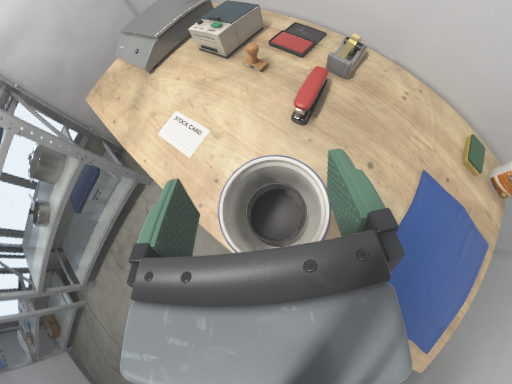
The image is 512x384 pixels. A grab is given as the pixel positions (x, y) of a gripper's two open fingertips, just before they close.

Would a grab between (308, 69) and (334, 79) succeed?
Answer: No

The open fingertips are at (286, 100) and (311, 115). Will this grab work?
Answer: No

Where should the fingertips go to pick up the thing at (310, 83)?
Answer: [[299, 87], [324, 96]]

